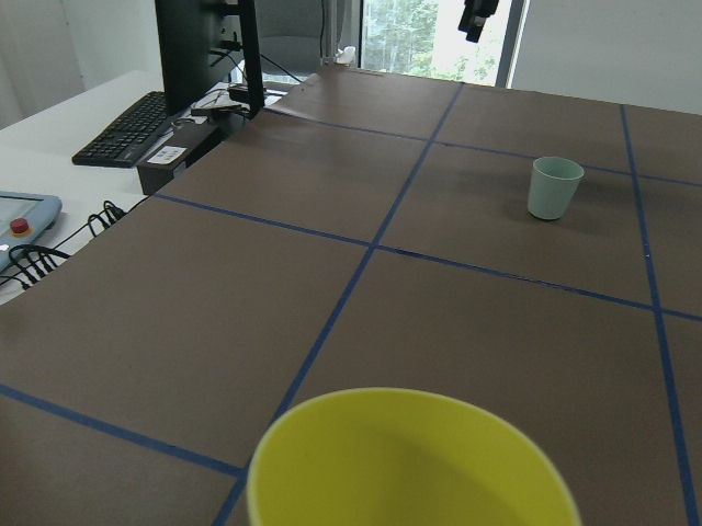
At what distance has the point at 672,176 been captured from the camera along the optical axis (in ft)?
3.220

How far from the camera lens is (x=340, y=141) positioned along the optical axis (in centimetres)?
106.4

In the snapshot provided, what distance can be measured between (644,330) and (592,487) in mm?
257

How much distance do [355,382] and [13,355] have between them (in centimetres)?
39.5

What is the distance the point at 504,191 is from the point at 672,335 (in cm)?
37.9

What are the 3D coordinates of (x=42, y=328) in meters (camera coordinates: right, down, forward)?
(-0.376, 0.077, 0.619)

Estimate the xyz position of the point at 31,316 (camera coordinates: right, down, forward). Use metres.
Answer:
(-0.400, 0.064, 0.635)

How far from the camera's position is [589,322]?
25.93 inches

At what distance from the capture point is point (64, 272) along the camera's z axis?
2.311 feet

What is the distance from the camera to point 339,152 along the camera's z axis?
1023 millimetres

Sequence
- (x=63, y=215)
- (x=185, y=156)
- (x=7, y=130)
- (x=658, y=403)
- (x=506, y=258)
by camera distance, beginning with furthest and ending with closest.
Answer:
(x=7, y=130), (x=185, y=156), (x=63, y=215), (x=506, y=258), (x=658, y=403)

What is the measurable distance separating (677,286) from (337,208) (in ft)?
1.705

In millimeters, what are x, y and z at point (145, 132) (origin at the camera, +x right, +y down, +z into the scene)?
(-512, -332, 1267)

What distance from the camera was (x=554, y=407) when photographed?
55.1 centimetres

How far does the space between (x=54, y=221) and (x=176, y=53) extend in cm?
40.5

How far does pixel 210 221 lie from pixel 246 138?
0.313 meters

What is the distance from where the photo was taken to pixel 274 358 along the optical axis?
1.950 feet

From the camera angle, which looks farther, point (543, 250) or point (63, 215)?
point (63, 215)

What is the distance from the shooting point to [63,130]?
51.32 inches

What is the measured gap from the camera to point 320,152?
1020mm

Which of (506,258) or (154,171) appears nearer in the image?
(506,258)

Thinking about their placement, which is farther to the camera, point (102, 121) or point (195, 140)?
point (102, 121)

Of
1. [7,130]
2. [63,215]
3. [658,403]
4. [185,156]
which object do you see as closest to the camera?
[658,403]
